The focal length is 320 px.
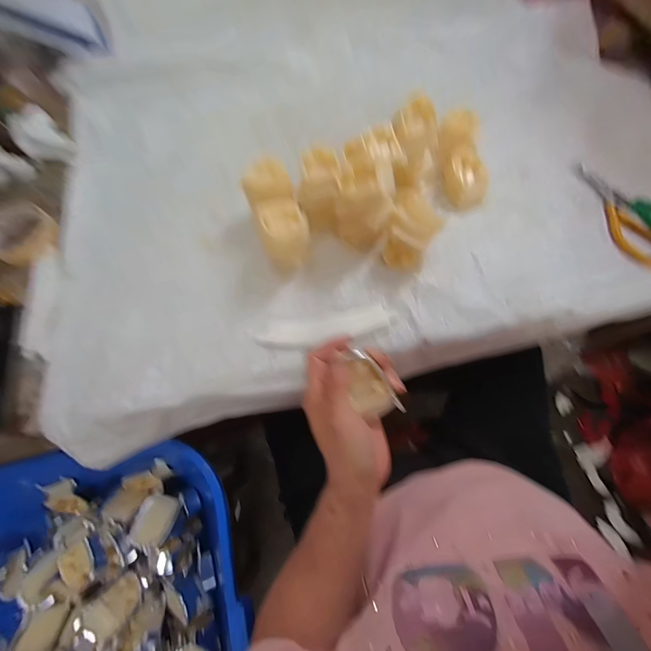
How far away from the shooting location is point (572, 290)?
1.334 feet

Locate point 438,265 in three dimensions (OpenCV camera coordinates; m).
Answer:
(0.148, -0.079, 0.418)

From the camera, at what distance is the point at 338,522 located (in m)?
0.25

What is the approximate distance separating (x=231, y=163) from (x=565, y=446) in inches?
48.66

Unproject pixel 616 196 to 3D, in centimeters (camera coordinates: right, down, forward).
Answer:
(41.5, -18.5, 45.5)

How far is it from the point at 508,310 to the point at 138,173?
562 mm

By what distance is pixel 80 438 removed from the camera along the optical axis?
1.115 ft

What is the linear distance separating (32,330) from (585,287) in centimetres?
69.5

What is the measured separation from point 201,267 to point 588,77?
2.347ft

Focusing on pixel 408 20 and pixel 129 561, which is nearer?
pixel 129 561

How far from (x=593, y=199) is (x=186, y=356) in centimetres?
60.0

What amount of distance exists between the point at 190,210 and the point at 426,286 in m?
0.35

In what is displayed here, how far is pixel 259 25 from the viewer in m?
0.61

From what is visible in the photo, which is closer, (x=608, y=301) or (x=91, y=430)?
(x=91, y=430)

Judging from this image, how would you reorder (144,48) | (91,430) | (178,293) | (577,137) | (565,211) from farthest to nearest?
1. (144,48)
2. (577,137)
3. (565,211)
4. (178,293)
5. (91,430)

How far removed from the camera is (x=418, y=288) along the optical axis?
1.334 feet

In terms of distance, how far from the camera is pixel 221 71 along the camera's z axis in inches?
22.73

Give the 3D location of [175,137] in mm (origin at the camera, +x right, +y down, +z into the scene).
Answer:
(-248, -309, 524)

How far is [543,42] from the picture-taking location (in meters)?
0.59

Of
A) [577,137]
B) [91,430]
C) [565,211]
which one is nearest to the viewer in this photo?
[91,430]

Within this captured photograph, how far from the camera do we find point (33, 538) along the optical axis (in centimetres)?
50.8

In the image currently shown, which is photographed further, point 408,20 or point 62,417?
point 408,20

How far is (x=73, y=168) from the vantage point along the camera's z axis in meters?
0.48
